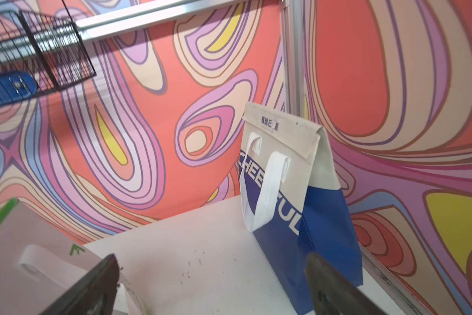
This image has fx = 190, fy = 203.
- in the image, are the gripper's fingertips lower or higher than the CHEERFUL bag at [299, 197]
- lower
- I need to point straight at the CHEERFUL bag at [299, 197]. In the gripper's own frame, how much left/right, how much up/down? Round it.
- 9cm to the right / 5cm down
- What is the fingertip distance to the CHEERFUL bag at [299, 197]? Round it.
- around 15cm
